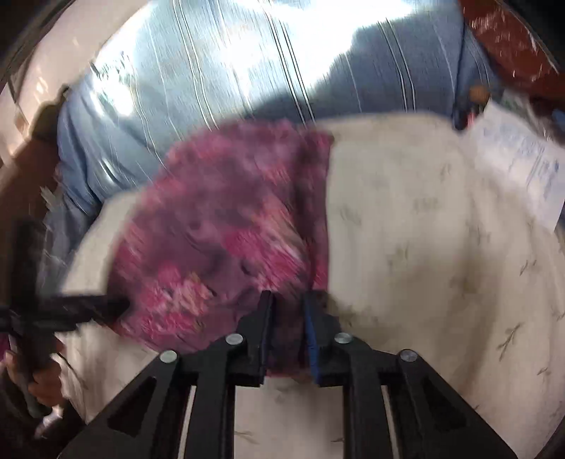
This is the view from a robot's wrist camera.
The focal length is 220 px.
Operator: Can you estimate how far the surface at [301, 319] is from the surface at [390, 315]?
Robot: 2.1 in
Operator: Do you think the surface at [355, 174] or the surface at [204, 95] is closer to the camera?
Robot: the surface at [355, 174]
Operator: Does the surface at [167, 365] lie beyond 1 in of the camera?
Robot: yes
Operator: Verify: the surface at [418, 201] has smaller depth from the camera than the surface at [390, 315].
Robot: no
